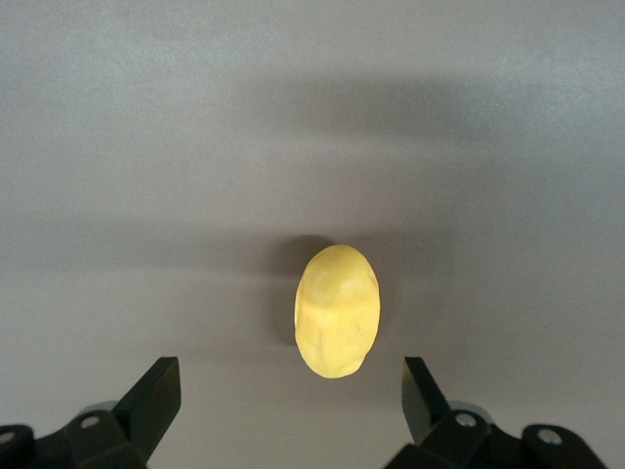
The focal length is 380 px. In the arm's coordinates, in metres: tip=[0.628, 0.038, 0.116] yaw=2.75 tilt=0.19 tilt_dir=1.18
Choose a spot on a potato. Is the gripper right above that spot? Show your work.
Potato: at (337, 310)
Going straight down, the gripper lands at: (297, 316)
Offset right in the image ≈ 0.023 m
Offset up in the image ≈ 0.009 m
Image right, in the arm's axes = (cos(yaw), sin(yaw)) = (cos(2.75), sin(2.75)) = (-0.924, 0.382)
Image up, in the arm's axes = (-sin(yaw), cos(yaw)) = (-0.382, -0.924)
Move = offset right × image right + offset up × image up = 0.023 × (-0.924, 0.382) + 0.009 × (-0.382, -0.924) = (-0.025, 0.000) m
Goal = tip + move = (0.628, 0.038) + (-0.025, 0.000) = (0.603, 0.038) m
Length of the move = √((-0.025)² + 0.000²) = 0.025 m
Lined up (within 0.02 m)? 0.025 ≥ 0.02, so no
